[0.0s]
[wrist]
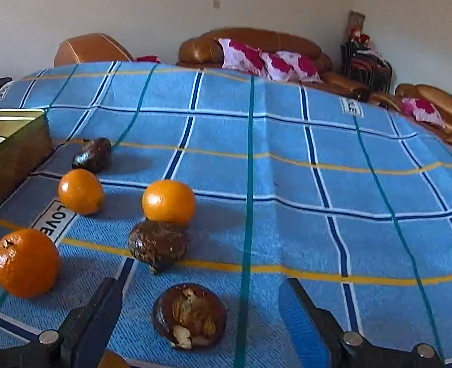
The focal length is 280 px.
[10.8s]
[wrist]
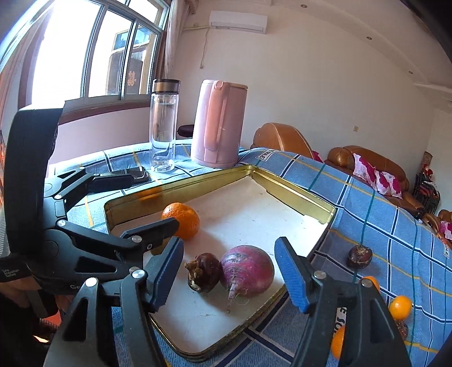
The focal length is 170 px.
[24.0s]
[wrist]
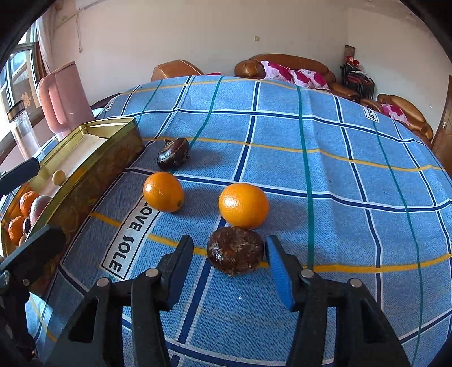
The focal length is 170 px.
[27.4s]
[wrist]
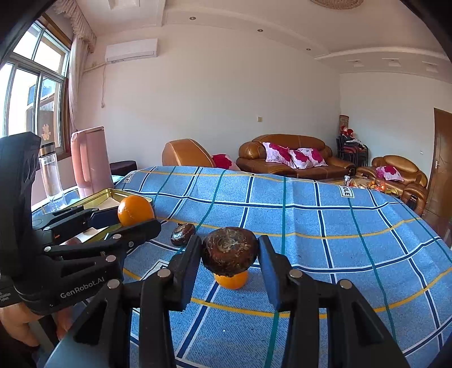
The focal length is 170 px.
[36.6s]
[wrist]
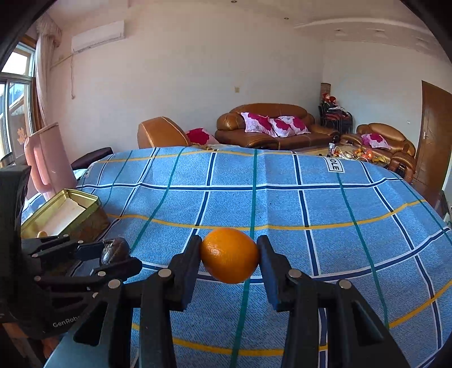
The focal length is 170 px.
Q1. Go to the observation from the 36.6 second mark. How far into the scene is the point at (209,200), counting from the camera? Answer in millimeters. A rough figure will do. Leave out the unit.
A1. 282

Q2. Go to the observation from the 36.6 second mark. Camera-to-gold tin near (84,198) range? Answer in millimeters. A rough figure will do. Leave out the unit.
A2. 260

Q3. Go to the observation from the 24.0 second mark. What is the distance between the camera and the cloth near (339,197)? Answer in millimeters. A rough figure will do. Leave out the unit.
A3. 160

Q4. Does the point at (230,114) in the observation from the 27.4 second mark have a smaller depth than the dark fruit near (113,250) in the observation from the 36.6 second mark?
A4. no

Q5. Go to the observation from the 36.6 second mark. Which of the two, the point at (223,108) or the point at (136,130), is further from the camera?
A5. point at (223,108)

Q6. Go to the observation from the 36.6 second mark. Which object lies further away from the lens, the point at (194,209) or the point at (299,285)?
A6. point at (194,209)

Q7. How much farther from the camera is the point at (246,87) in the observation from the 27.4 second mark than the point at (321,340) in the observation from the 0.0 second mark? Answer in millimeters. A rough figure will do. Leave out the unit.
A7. 2392

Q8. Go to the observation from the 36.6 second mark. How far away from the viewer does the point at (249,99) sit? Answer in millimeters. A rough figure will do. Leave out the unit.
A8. 2634

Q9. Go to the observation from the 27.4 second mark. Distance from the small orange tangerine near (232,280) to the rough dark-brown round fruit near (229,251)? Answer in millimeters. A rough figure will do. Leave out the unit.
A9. 94

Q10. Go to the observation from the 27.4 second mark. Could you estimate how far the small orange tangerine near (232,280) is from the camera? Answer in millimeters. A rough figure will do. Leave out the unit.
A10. 177

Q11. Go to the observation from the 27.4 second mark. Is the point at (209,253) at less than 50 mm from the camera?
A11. no

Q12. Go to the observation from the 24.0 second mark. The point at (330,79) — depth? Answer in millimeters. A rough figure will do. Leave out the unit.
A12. 2271

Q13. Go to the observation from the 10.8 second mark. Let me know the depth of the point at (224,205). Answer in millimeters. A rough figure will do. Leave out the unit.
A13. 285

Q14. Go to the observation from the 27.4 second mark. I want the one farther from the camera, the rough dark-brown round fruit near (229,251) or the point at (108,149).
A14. point at (108,149)

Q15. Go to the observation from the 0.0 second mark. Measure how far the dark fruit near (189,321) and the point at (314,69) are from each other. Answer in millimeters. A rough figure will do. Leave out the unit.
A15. 3185

